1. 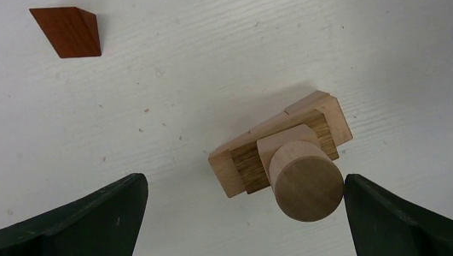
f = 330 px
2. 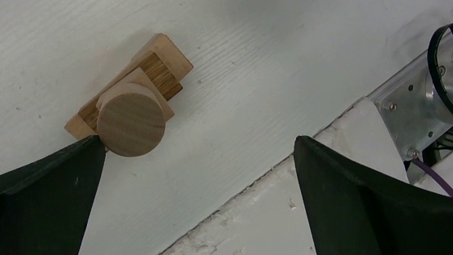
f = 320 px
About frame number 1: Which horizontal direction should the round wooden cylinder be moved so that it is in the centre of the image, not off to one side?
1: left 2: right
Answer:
1: left
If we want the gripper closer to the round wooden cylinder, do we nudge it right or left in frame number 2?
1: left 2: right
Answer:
1: left
